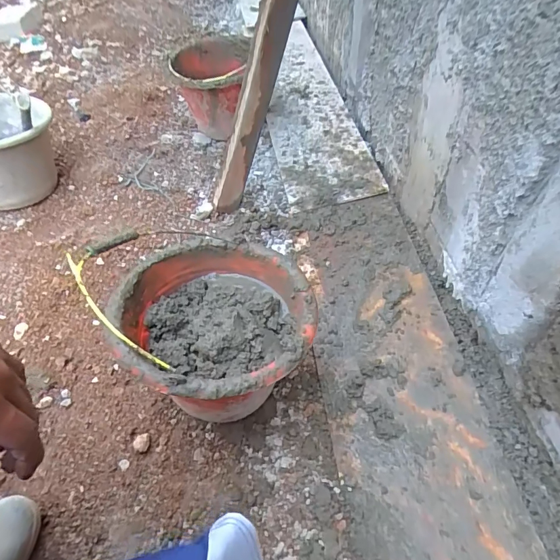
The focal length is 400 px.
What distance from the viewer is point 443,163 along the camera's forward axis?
2.517ft

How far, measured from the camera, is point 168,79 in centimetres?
136.5

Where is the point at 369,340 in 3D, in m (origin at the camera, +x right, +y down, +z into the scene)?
(0.164, 0.111, 0.738)

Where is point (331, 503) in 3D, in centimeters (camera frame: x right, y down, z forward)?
(7.5, 32.4, 58.3)

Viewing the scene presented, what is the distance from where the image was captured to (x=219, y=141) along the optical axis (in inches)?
45.93

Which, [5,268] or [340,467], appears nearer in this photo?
[340,467]

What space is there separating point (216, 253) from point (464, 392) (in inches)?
18.47

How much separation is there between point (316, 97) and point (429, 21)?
1.973 feet

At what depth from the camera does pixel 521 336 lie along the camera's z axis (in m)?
0.571

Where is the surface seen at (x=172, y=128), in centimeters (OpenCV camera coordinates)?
(-33.5, -47.3, 125.4)

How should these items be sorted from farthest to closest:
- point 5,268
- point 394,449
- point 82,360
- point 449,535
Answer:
point 5,268, point 82,360, point 394,449, point 449,535

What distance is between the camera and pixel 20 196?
3.260 ft

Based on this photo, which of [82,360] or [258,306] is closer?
[258,306]

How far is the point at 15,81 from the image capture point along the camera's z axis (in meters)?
1.545

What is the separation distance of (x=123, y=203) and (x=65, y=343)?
0.400 meters

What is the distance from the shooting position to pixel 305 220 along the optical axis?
3.101 feet

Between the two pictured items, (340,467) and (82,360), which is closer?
(340,467)

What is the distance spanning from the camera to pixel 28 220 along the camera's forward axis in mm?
990

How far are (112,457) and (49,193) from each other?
2.418 feet

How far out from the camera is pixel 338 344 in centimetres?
74.0

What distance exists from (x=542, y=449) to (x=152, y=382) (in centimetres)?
55.0

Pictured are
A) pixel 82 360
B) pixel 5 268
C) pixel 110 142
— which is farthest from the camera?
pixel 110 142

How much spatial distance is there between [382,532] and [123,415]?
16.89 inches
